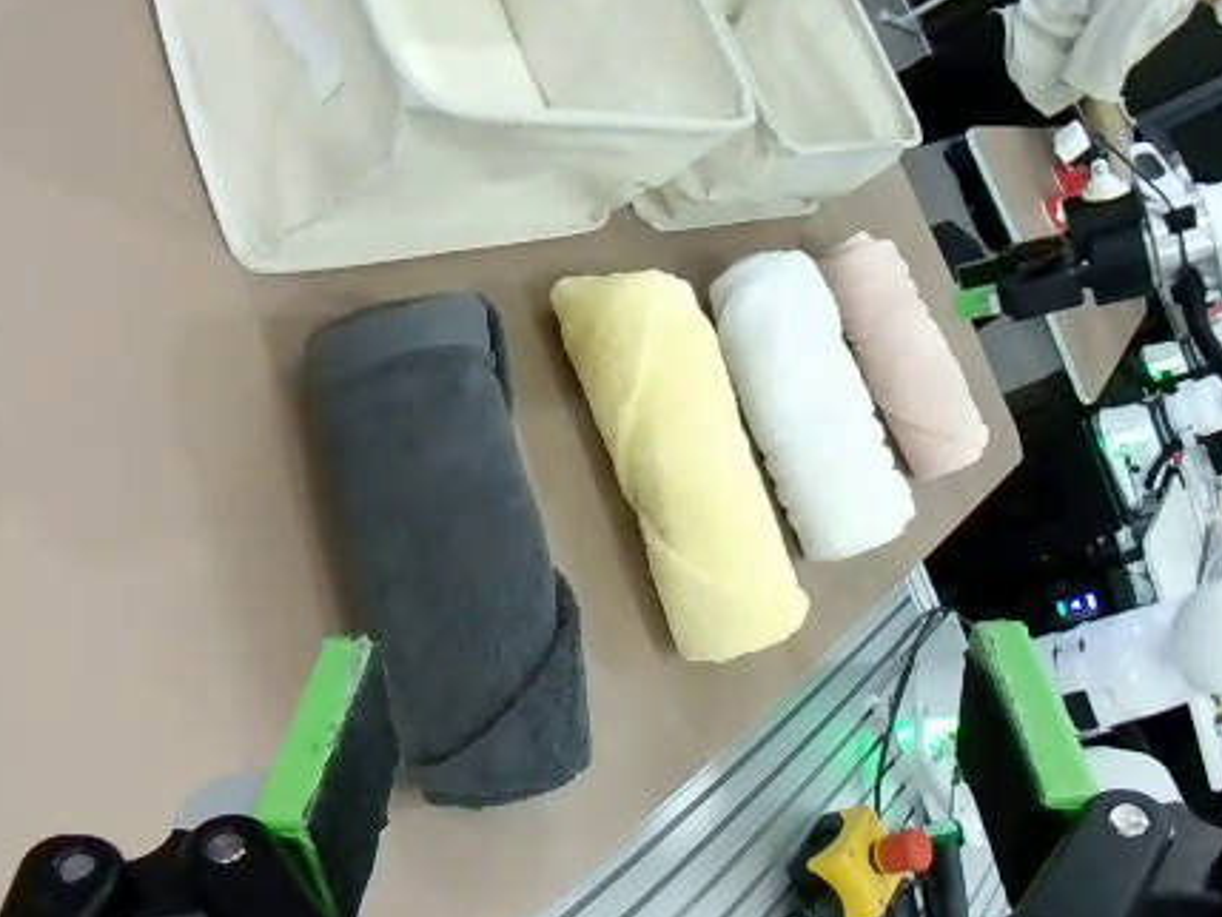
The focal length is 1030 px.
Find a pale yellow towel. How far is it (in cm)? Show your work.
Location: (642, 343)
Opposite edges: (617, 278), (756, 652)
Apparent span = √((756 - 617)² + (652 - 278)²) = 399 px
Actual span ≈ 21.1 cm
Distance = focal length × actual span / apparent span = 1030 × 21.1 / 399 = 54.5 cm
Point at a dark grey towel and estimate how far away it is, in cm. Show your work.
Location: (457, 590)
Opposite edges: (380, 310), (514, 799)
Apparent span = √((514 - 380)² + (799 - 310)²) = 507 px
Actual span ≈ 19.9 cm
Distance = focal length × actual span / apparent span = 1030 × 19.9 / 507 = 40.4 cm
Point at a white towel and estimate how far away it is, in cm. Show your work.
Location: (799, 385)
Opposite edges: (749, 257), (865, 550)
Apparent span = √((865 - 749)² + (550 - 257)²) = 315 px
Actual span ≈ 20.8 cm
Distance = focal length × actual span / apparent span = 1030 × 20.8 / 315 = 68.0 cm
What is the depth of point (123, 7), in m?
0.424
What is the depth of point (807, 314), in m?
0.677
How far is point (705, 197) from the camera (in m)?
0.691
